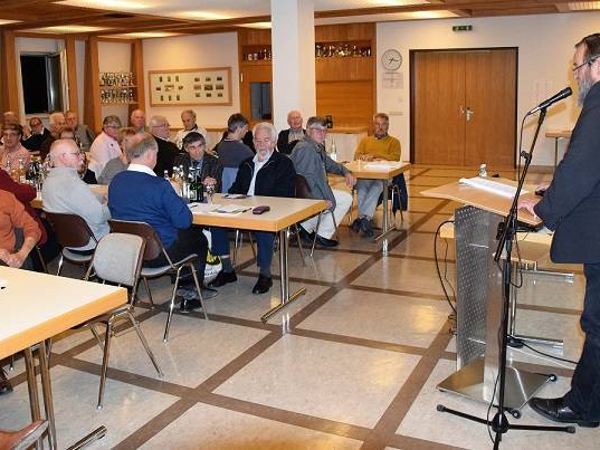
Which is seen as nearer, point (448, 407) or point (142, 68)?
point (448, 407)

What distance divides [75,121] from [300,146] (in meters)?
5.27

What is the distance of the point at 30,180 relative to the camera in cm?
621

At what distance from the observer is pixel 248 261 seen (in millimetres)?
6118

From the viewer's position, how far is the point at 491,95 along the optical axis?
12349 mm

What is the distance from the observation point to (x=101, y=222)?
466 cm

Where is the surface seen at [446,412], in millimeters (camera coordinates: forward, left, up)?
(3233, -698, -896)

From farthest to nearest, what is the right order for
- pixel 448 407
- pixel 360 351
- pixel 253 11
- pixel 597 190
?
pixel 253 11 → pixel 360 351 → pixel 448 407 → pixel 597 190

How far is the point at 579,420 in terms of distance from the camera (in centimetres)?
303

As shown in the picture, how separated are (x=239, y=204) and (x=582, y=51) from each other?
273 cm

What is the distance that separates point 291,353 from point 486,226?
137 centimetres

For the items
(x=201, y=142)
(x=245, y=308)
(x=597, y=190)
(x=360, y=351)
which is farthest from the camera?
(x=201, y=142)

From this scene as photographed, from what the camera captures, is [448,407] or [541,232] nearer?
[448,407]

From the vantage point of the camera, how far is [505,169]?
482 inches

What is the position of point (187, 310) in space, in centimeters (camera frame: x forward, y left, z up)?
(477, 80, -61)

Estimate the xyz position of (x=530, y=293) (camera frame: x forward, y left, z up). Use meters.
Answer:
(5.04, -1.71, -0.51)

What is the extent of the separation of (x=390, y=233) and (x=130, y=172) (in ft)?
11.4

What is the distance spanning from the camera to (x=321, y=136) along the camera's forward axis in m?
6.71

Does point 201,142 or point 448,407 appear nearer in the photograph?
point 448,407

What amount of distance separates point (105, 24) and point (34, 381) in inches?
389

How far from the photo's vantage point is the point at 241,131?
256 inches

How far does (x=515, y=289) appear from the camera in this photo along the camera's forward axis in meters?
4.18

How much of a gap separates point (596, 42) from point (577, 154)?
468 mm
